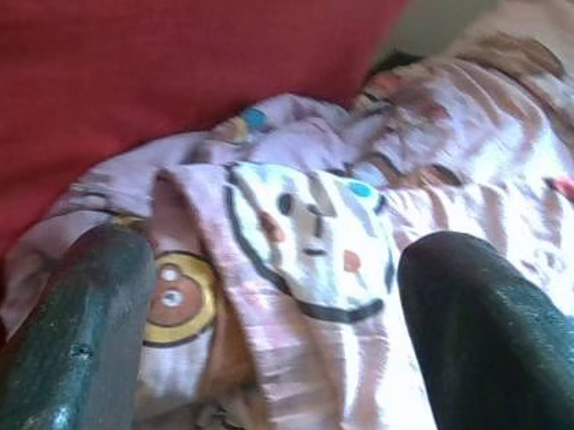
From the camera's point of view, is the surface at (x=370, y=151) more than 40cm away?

yes

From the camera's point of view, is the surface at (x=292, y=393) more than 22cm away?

yes

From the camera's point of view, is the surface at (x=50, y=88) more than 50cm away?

no

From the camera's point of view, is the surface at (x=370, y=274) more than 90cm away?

no

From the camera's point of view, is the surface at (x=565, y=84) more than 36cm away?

yes

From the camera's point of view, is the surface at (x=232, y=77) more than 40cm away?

yes

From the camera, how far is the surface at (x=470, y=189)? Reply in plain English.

The camera sees the surface at (x=470, y=189) at a depth of 60.5cm.

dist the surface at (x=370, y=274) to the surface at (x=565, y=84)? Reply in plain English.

The surface at (x=370, y=274) and the surface at (x=565, y=84) sit about 58.2cm from each other.

